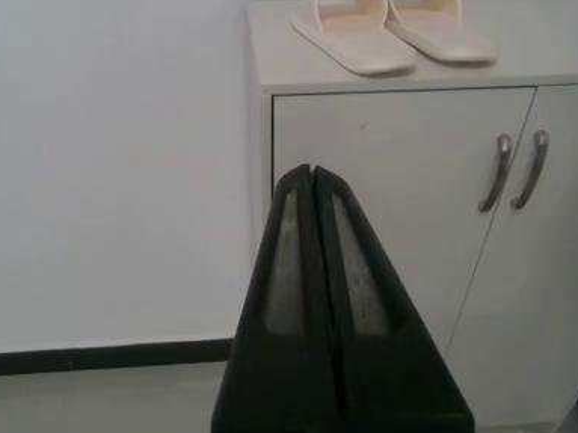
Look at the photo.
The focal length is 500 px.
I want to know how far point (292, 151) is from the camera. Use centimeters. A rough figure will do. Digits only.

38

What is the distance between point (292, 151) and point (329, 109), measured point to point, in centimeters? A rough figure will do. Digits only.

4

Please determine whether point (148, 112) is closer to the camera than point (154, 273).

Yes

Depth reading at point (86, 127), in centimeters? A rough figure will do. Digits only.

59

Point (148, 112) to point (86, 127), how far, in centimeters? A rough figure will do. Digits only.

8

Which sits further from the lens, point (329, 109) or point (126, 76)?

point (126, 76)

